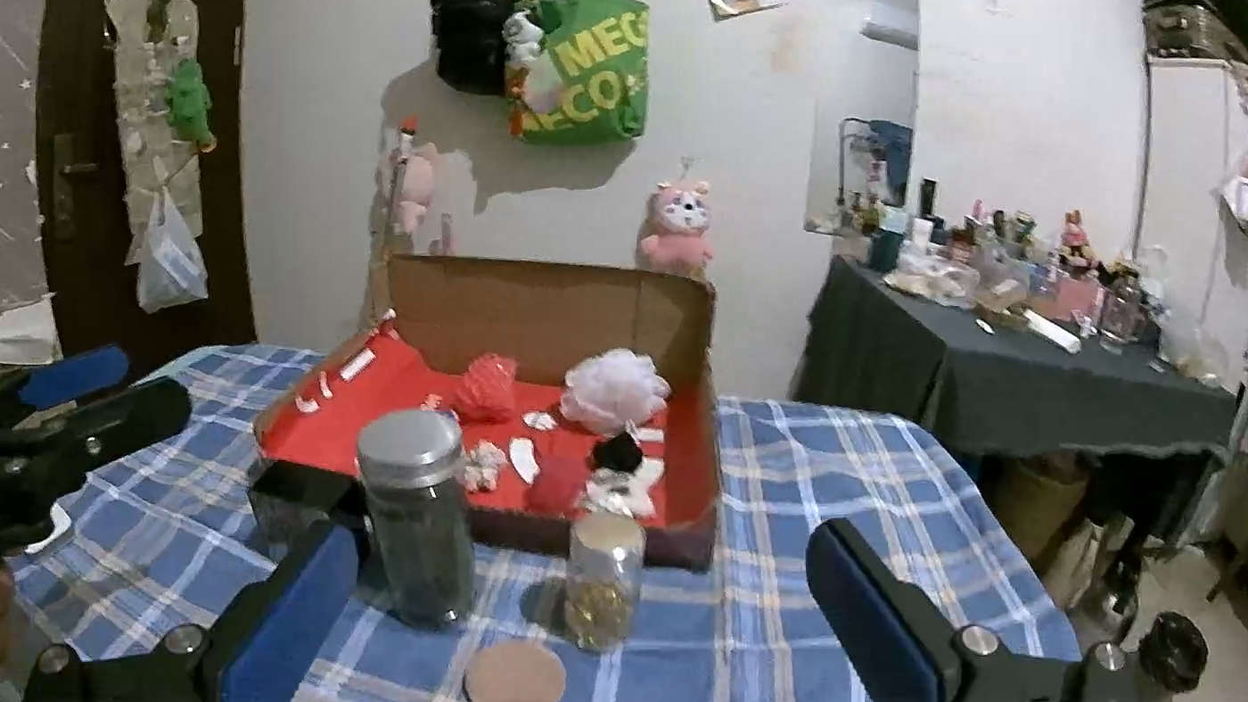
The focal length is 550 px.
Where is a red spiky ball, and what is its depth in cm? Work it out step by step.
Position in the image: (489, 387)
Endpoints: (484, 354), (484, 422)
Size in the image = 422 - 354 = 68 px
True size: about 6.5 cm
Depth = focal length * true size / size in the image = 550 * 6.5 / 68 = 52.6 cm
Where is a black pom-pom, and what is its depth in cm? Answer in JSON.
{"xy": [620, 454], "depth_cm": 44.7}
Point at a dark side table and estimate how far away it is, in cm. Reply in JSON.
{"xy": [1024, 365], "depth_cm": 71.7}
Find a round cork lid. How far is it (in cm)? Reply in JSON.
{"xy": [513, 681], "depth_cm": 26.0}
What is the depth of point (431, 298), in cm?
58.7
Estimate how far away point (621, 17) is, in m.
1.080
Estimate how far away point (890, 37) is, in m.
1.085
